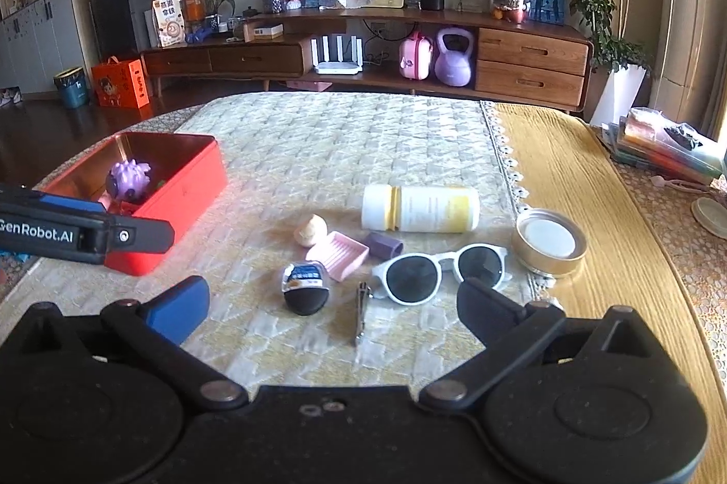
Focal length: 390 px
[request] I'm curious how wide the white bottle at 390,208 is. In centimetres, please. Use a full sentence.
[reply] The breadth of the white bottle at 390,208 is about 4.2 cm.
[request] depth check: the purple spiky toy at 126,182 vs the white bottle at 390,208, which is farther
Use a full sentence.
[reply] Of the purple spiky toy at 126,182 and the white bottle at 390,208, the one farther from the camera is the purple spiky toy.
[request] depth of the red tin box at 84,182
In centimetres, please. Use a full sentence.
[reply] The red tin box at 84,182 lies at roughly 43.4 cm from the camera.
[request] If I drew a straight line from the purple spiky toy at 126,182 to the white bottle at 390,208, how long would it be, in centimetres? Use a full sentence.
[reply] Taking depth into account, the purple spiky toy at 126,182 and the white bottle at 390,208 are 30.4 cm apart.
